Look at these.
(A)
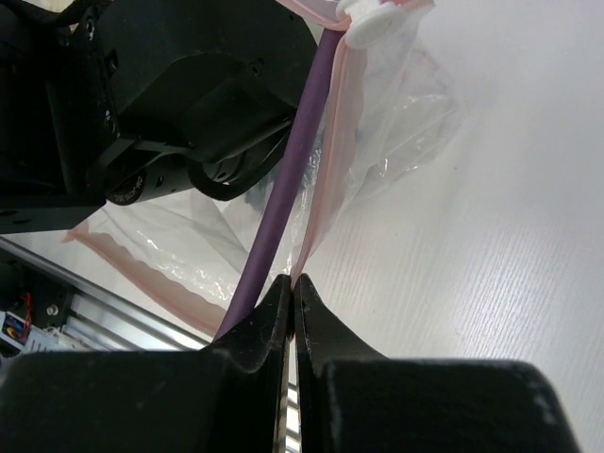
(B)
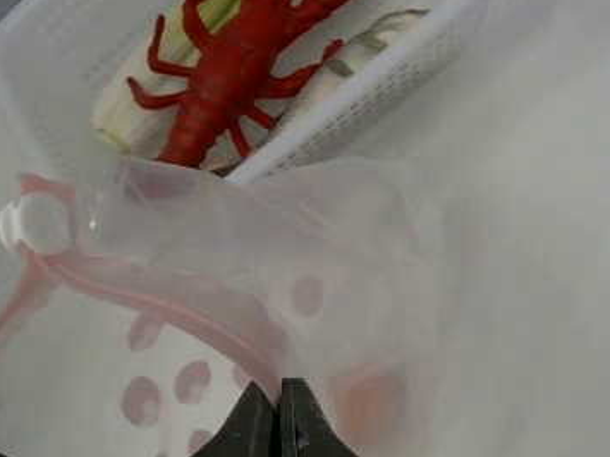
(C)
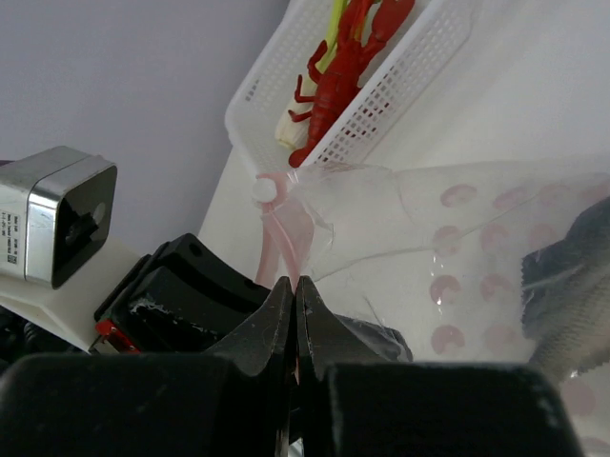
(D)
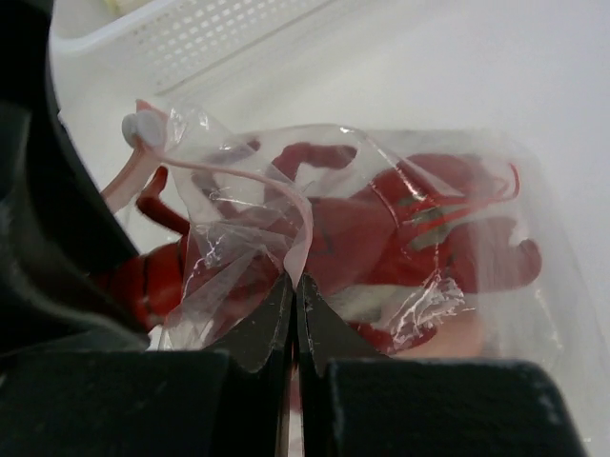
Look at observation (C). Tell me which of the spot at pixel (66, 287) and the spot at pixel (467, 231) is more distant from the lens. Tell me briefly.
Probably the spot at pixel (467, 231).
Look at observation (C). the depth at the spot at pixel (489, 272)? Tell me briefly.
Around 370 mm.
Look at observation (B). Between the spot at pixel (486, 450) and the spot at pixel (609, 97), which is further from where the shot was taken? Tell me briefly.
Looks like the spot at pixel (609, 97).
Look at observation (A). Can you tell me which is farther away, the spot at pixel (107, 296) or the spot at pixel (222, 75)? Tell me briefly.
Probably the spot at pixel (107, 296).
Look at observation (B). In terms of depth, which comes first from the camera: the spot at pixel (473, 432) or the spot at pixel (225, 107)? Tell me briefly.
Looks like the spot at pixel (473, 432).
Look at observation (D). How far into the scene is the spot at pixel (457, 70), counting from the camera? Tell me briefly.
About 322 mm.
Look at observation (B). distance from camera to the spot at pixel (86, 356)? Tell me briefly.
Roughly 531 mm.
